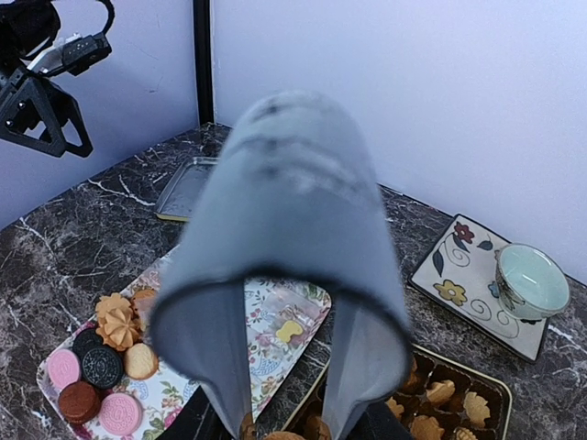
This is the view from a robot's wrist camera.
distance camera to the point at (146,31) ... 555 mm
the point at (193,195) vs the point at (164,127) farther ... the point at (164,127)
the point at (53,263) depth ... 374 mm
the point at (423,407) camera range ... 218 mm
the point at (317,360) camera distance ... 305 mm
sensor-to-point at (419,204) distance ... 531 mm
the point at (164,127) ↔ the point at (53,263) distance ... 454 mm
